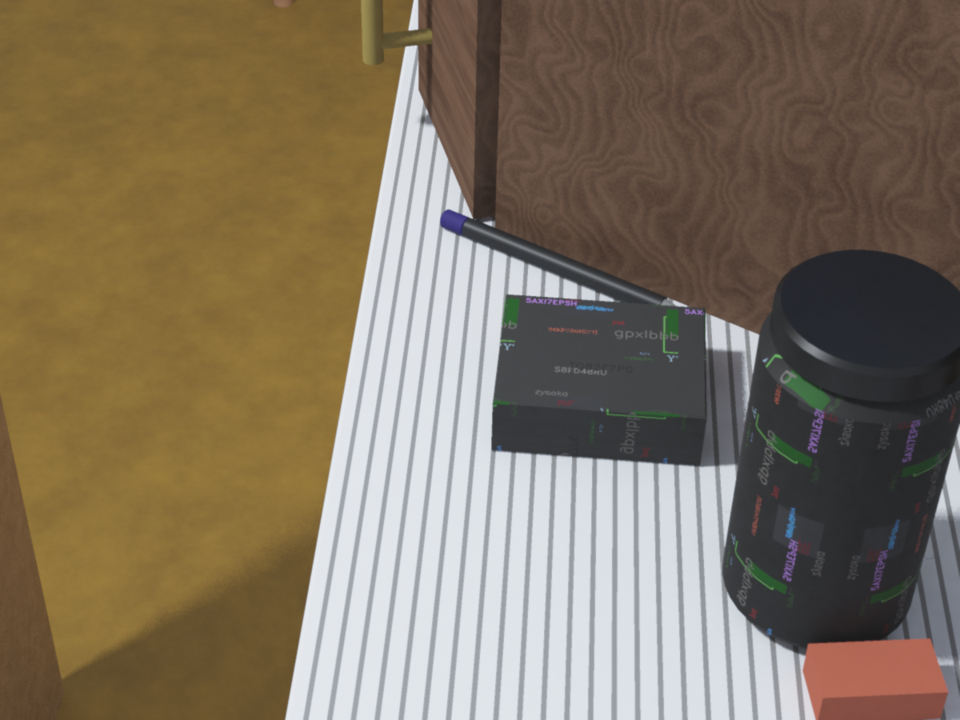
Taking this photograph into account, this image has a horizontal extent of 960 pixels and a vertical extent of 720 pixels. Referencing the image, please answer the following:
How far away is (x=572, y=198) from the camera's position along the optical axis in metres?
0.823

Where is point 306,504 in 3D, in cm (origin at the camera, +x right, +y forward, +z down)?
(-17.2, 174.6, 14.3)

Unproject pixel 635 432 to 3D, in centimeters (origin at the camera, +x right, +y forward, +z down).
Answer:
(6.4, 72.9, 3.0)

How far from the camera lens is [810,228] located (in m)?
0.755

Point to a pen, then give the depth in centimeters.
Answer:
(550, 260), 83.1 centimeters

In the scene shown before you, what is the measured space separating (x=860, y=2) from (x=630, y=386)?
0.588ft

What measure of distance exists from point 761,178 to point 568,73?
99mm

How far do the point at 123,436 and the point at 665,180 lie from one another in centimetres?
113.4

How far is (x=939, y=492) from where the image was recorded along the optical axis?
2.059 ft

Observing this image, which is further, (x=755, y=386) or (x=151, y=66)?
(x=151, y=66)

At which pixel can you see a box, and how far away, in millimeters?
(601,380), 736 millimeters

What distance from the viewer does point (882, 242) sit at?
73.8 centimetres

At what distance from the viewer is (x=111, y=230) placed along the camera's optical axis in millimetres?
2079

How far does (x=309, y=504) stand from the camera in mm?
1746

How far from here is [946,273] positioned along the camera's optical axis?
2.390 feet

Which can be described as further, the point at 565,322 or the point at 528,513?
the point at 565,322

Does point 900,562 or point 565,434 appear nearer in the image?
point 900,562

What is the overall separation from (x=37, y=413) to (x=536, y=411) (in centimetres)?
121.4

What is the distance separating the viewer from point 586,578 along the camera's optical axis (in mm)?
691
